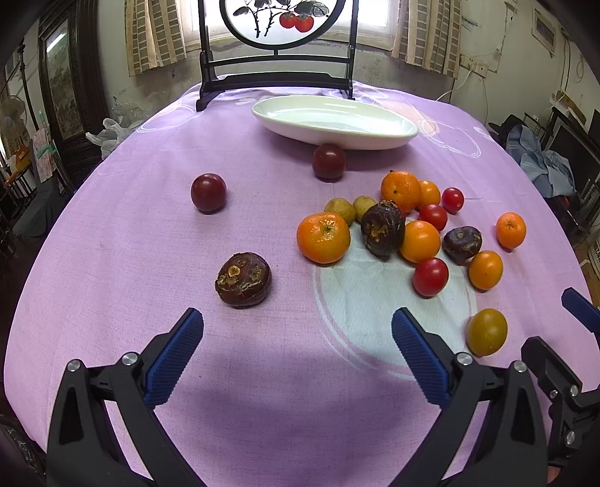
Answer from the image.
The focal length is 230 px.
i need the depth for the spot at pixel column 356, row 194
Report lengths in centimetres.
24.3 centimetres.
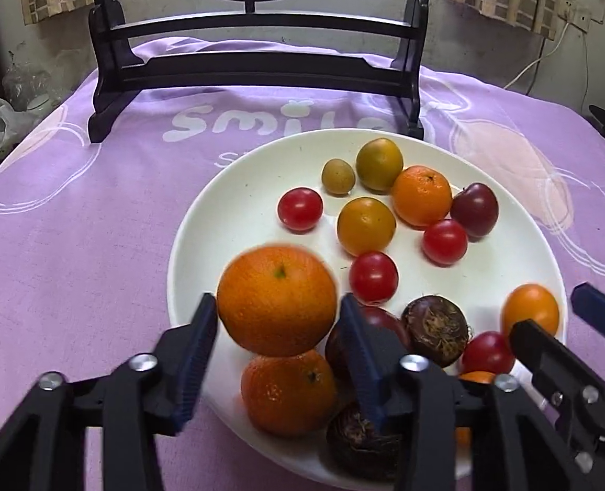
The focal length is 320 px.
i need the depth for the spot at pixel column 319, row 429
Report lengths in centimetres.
12.5 centimetres.
